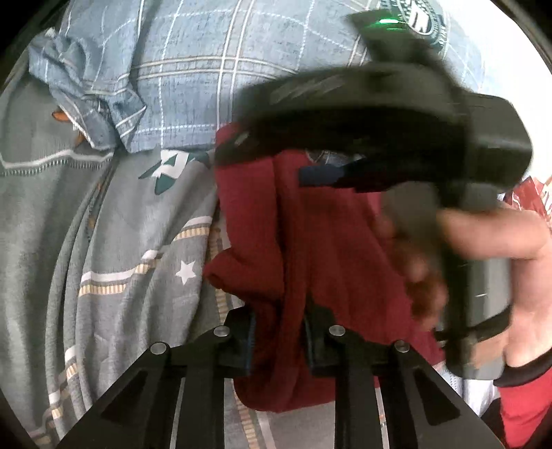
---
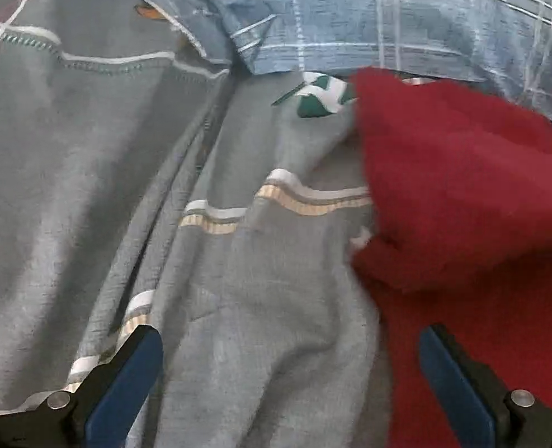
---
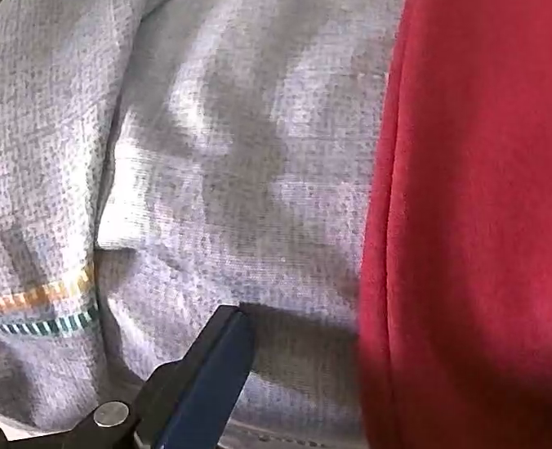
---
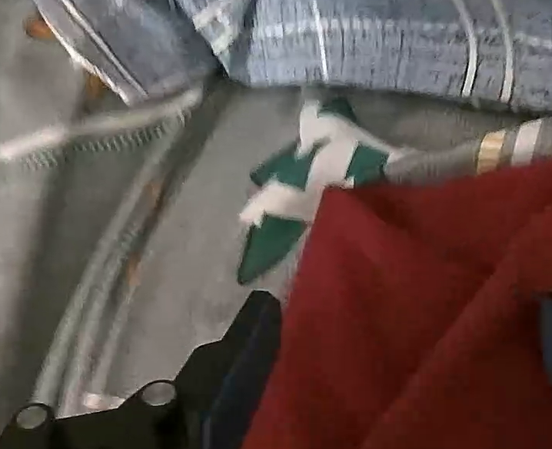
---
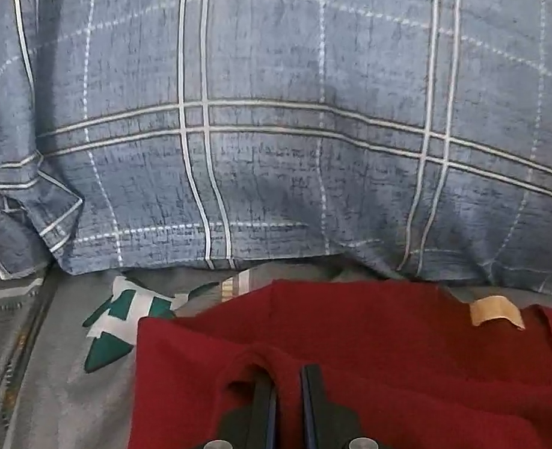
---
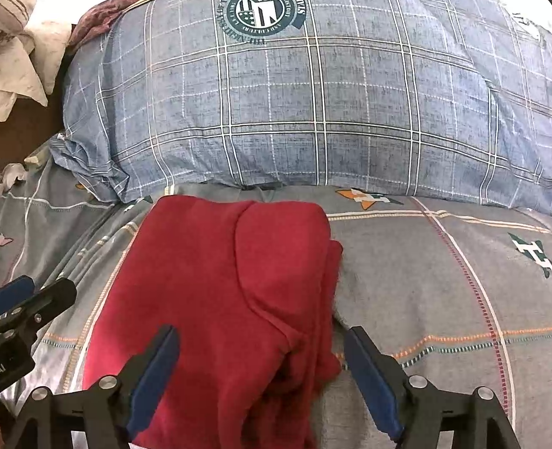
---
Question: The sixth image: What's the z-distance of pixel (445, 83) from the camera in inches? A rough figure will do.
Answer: 13 inches

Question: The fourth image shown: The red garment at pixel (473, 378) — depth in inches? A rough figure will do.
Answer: 4 inches

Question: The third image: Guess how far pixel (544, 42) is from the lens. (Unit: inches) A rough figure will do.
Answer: 5 inches

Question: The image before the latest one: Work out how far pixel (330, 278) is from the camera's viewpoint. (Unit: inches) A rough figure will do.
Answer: 10 inches

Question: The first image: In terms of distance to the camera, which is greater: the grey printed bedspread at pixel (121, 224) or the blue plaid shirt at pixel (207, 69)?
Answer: the blue plaid shirt

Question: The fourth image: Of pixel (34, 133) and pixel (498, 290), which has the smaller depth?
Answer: pixel (498, 290)

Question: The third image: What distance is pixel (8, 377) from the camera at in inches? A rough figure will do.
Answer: 5 inches

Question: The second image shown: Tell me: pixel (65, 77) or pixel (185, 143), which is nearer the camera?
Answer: pixel (65, 77)

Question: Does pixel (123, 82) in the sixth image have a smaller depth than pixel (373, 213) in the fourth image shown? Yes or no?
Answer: no

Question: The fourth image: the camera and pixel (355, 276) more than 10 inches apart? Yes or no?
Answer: no

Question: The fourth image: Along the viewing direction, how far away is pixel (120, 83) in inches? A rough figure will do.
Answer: 9 inches

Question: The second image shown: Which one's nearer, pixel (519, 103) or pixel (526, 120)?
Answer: pixel (526, 120)

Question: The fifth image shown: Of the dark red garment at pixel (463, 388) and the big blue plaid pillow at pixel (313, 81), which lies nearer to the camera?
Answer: the dark red garment

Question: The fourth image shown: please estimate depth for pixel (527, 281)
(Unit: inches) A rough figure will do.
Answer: 4 inches

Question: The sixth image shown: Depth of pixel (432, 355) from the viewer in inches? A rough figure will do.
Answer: 7 inches

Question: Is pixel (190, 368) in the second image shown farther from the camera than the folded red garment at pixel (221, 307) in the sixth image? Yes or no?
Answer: no

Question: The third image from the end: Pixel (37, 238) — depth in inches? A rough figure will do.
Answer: 9 inches

